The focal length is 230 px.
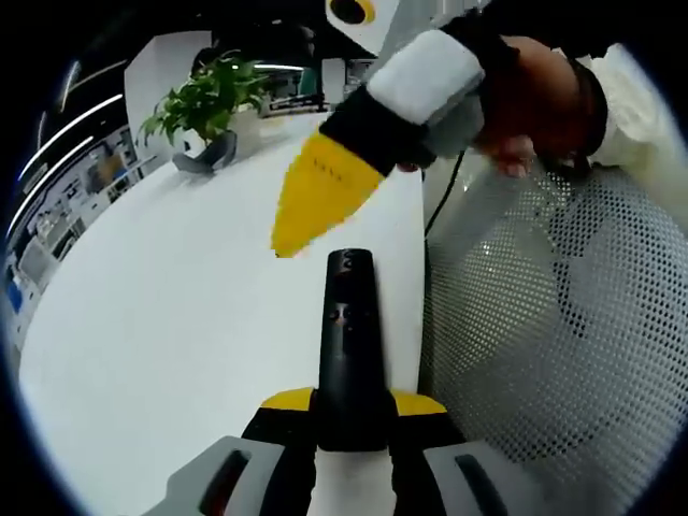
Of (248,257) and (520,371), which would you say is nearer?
(520,371)

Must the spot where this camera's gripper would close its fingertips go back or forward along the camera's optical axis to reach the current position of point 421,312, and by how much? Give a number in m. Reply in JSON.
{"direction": "forward", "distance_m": 0.041}

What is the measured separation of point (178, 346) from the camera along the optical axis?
0.14 m

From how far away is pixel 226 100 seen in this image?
0.36 m

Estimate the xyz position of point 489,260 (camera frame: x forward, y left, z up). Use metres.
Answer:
(0.145, -0.098, 0.011)

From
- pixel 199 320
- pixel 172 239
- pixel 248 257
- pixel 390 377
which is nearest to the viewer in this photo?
pixel 390 377

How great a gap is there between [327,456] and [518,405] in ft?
0.36

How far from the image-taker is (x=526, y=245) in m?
0.12

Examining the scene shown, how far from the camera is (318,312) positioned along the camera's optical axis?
0.17 metres

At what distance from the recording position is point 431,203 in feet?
0.85

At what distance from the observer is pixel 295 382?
128mm

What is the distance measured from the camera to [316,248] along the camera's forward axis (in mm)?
216

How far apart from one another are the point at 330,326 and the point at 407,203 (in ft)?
0.67

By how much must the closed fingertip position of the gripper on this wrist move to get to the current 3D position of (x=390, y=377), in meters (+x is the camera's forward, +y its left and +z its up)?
(0.005, -0.024, -0.012)

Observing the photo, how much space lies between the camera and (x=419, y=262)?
20.1cm

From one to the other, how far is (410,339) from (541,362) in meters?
0.09

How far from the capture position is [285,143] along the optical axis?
0.54 meters

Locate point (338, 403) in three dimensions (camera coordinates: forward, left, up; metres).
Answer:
(0.105, 0.009, -0.066)

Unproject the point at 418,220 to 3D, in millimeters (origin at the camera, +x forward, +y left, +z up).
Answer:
(249, -73, 63)

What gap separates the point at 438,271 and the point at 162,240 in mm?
362

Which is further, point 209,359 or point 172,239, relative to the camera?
point 172,239

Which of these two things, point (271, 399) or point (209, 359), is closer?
point (271, 399)

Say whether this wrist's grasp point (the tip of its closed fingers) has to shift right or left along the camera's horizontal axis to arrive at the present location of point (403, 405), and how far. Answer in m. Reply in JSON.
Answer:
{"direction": "right", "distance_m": 0.023}

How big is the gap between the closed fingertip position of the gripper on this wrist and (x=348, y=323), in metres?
0.02

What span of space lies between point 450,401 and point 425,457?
0.294ft

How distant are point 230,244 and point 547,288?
0.932 feet

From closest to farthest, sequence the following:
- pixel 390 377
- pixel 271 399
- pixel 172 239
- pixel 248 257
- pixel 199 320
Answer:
pixel 271 399 → pixel 390 377 → pixel 199 320 → pixel 248 257 → pixel 172 239
